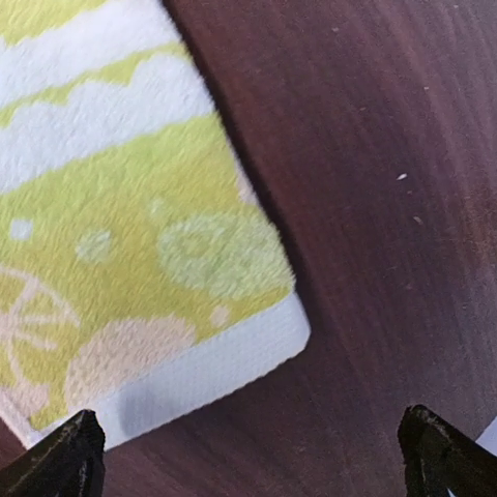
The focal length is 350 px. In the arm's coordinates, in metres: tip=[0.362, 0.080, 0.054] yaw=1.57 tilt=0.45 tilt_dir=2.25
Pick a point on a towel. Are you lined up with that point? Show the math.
Towel: pixel (100, 269)
Spot straight below the gripper: (215, 372)
Gap right in the image ≈ -0.038 m
Gap up in the image ≈ 0.045 m
Image right, in the arm's axes = (cos(yaw), sin(yaw)) = (cos(1.57), sin(1.57)) = (0.001, 1.000)
Image up, in the arm's axes = (-sin(yaw), cos(yaw)) = (-1.000, 0.001)
Move = gap right * image right + gap up * image up = -0.038 * (0.001, 1.000) + 0.045 * (-1.000, 0.001) = (-0.045, -0.038) m
New position = tip + move = (0.362, 0.080) + (-0.045, -0.038) = (0.317, 0.042) m
Length of the move = sqrt((-0.045)^2 + (-0.038)^2) = 0.059 m
Lined up (within 0.02 m)? 0.059 >= 0.02, so no
